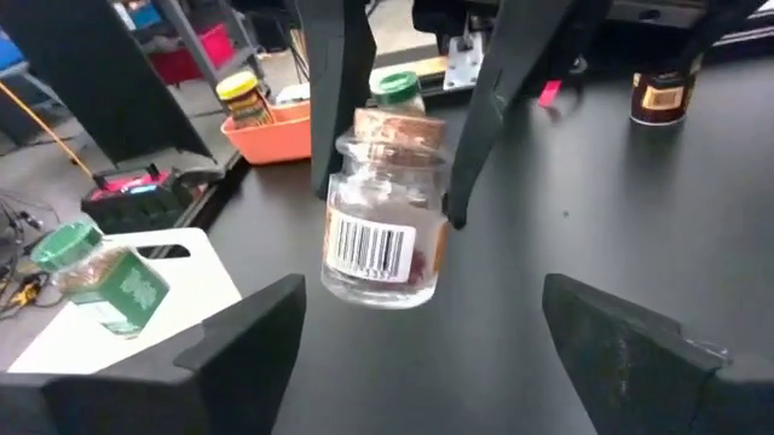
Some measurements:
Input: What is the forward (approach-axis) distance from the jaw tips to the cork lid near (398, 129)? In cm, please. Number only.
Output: 1.9
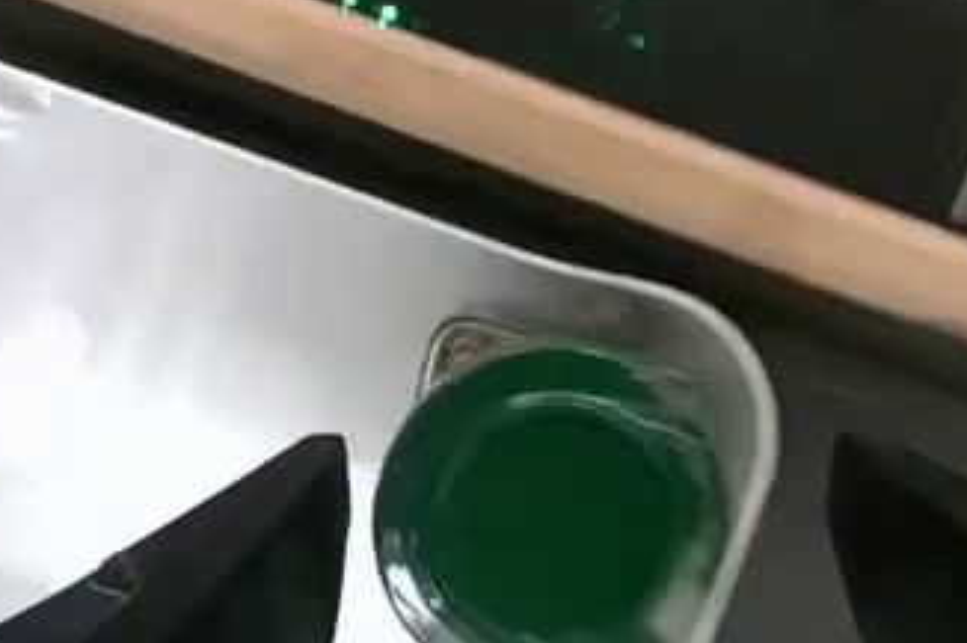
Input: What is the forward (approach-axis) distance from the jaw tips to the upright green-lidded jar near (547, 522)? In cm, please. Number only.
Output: 0.8
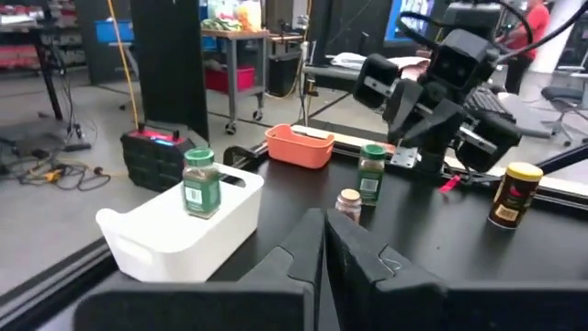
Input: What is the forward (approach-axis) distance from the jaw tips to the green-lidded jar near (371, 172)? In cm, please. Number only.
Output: 39.6
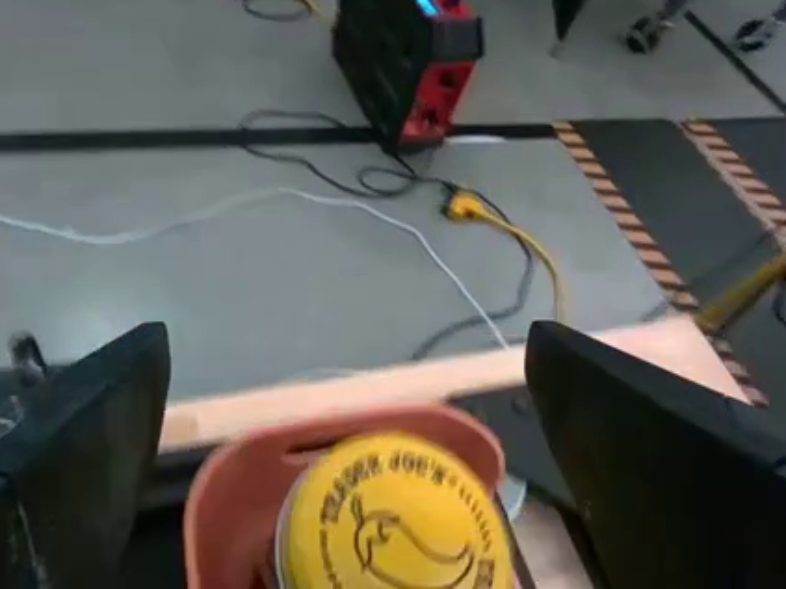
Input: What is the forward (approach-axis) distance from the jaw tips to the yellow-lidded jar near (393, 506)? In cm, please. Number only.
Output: 0.6
